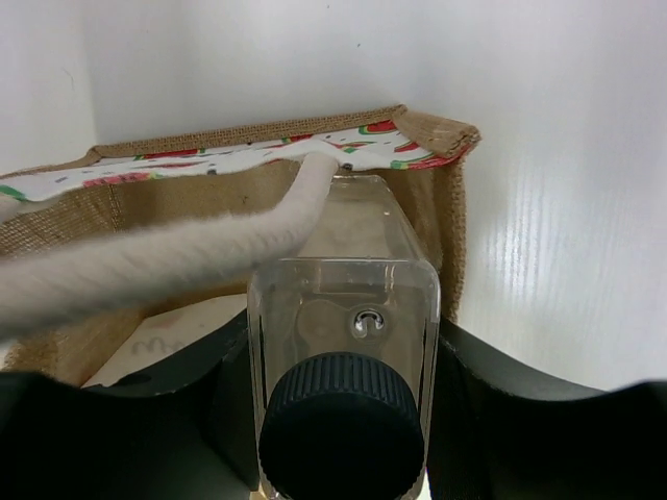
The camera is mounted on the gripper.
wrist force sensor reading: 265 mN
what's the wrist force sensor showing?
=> the wrist force sensor is showing 265 mN.
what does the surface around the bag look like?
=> plain, smooth and white
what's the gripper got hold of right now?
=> it's holding a clear plastic bottle with a black cap.
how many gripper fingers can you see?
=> there are two gripper fingers in view.
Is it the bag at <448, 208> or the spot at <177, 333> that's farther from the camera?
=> The spot at <177, 333>
